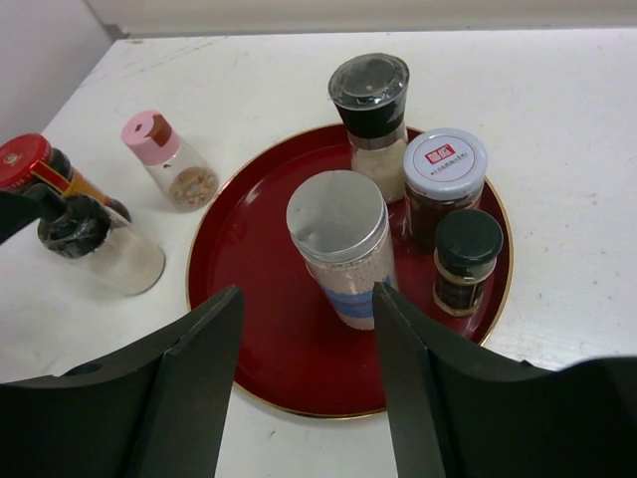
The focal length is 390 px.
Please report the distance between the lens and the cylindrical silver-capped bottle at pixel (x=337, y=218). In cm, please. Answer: 22.0 cm
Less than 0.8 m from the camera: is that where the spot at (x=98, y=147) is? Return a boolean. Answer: true
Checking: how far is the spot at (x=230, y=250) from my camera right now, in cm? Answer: 41.5 cm
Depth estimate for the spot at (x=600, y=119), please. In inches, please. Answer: 15.3 in
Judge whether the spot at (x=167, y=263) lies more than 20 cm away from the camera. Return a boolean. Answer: true
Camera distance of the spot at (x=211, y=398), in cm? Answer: 10.7 cm
